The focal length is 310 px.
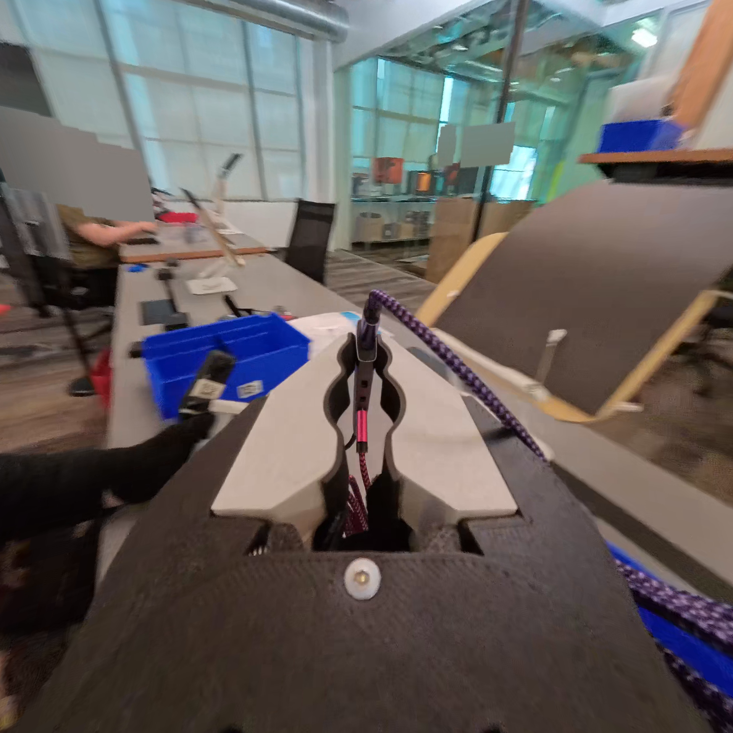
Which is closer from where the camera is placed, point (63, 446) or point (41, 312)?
point (63, 446)

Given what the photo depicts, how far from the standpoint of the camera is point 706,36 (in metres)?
1.649

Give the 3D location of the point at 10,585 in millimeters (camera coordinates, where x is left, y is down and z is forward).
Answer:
(440, 270, 380)

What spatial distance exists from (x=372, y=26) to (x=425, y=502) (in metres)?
5.266

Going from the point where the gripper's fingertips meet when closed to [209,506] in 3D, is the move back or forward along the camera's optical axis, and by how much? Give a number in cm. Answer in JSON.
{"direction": "back", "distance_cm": 8.9}

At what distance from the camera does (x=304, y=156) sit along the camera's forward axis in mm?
4948

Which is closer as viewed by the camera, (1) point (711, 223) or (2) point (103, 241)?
(1) point (711, 223)

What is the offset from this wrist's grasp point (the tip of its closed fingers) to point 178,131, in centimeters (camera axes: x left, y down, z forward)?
(247.4, -307.6, 389.3)

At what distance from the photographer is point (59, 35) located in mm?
3224

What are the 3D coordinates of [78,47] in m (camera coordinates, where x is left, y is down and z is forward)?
(3.114, -3.440, 3.320)

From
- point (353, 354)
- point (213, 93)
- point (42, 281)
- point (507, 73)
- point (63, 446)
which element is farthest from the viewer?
point (213, 93)

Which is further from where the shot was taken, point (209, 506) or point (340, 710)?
point (209, 506)

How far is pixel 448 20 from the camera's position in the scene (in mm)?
2883

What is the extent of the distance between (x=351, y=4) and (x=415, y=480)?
5.709 m

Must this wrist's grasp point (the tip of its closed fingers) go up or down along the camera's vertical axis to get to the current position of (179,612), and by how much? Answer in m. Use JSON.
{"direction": "down", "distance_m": 0.051}

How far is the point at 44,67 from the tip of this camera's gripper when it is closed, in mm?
5596

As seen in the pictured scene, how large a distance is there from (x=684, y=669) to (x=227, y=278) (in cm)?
162.0

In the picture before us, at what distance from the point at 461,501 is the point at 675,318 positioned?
0.440 meters

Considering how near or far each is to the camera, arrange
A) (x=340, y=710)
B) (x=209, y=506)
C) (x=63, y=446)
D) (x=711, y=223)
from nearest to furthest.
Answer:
(x=340, y=710) → (x=209, y=506) → (x=711, y=223) → (x=63, y=446)

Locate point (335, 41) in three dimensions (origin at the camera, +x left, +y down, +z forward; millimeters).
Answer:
(406, -4290, 4058)

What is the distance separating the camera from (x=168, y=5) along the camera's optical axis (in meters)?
3.539

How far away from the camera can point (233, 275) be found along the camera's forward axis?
1.495 metres

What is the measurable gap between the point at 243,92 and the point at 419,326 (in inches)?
229.71

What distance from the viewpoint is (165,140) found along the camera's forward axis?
4.016 m

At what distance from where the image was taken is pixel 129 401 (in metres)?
0.617

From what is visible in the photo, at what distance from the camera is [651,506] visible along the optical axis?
0.450m

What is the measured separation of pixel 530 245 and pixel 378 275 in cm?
380.8
